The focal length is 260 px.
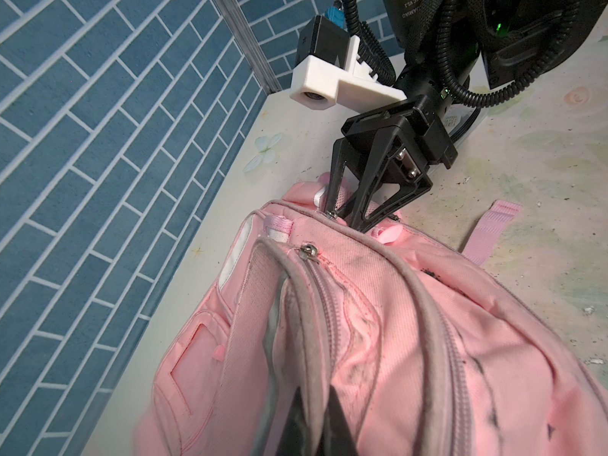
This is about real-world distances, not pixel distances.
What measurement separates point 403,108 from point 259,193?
353 millimetres

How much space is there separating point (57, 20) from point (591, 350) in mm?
727

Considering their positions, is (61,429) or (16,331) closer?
(16,331)

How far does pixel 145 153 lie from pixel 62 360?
344 mm

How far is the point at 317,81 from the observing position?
18.6 cm

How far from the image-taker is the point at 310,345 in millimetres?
89

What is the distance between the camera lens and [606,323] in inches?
7.85

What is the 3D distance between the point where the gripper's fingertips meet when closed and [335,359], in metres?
0.016

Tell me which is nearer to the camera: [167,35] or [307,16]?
[167,35]

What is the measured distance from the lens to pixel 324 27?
0.188 metres

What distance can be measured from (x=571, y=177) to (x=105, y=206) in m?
0.647

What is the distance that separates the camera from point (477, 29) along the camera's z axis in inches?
7.75

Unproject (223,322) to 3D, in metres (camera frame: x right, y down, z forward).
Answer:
(-0.104, 0.116, 0.327)

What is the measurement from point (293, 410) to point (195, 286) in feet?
1.430

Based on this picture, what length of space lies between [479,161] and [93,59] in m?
0.594

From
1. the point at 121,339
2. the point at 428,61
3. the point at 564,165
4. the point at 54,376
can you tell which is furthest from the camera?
the point at 121,339

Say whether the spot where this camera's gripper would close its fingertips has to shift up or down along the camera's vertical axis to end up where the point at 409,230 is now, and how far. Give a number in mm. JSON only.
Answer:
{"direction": "up", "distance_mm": 54}

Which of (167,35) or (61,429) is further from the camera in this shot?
(167,35)

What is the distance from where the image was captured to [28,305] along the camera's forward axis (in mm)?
367

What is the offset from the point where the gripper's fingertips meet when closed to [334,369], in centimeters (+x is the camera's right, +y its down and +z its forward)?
(0.9, -0.7, 0.5)

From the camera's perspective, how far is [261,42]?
69.9 centimetres

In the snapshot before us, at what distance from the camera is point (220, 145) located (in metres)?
0.641

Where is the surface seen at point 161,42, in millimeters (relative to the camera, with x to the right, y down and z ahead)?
(-269, -327, 528)

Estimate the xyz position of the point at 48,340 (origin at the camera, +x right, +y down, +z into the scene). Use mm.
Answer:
(-380, 157, 383)

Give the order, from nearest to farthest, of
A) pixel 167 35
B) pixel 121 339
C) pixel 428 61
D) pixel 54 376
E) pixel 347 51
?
pixel 347 51 < pixel 428 61 < pixel 54 376 < pixel 121 339 < pixel 167 35

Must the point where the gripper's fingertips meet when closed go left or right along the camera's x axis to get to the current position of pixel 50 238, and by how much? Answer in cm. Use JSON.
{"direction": "left", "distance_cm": 37.3}

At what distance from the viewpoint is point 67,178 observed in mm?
406
